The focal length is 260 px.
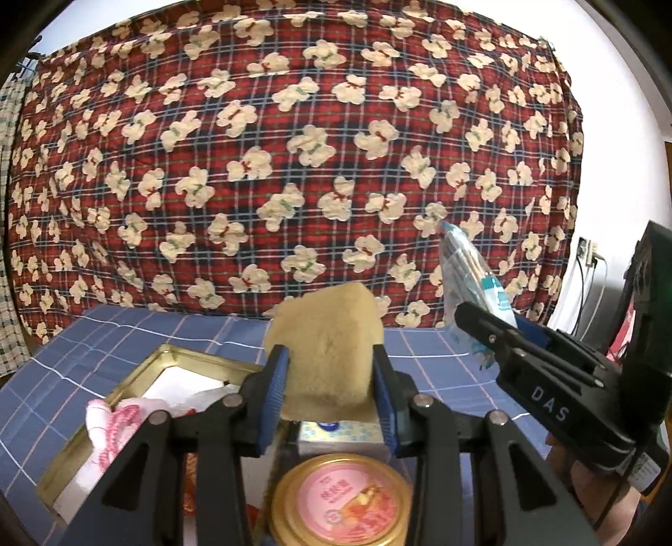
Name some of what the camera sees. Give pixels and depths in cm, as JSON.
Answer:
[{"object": "gold tin", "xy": [167, 355], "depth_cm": 29.5}, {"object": "round pink-lidded jar", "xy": [340, 504], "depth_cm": 13.8}, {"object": "red bear-print blanket", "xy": [293, 147], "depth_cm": 36.9}, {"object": "yellow sponge", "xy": [328, 348], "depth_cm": 11.0}]

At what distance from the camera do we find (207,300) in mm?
467

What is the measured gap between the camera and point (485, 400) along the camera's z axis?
316 mm

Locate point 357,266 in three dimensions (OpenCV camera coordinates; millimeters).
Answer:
(54, -37, 472)

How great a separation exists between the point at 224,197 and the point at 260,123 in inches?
5.44

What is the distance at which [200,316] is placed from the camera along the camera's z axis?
47.1 centimetres

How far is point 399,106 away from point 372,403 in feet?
1.480

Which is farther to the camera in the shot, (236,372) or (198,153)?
(198,153)

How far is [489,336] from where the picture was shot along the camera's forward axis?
12.7 cm

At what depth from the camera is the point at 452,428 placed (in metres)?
0.061

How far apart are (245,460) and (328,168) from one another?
41.9 cm

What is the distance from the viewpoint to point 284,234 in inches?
16.95

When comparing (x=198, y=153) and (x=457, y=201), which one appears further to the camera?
(x=457, y=201)

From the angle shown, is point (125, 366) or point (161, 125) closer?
point (125, 366)

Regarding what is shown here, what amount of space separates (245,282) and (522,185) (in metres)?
0.641

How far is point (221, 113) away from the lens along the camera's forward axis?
0.337 meters

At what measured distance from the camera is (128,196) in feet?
1.169

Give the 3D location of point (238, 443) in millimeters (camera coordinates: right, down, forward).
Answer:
(-27, 47, 63)
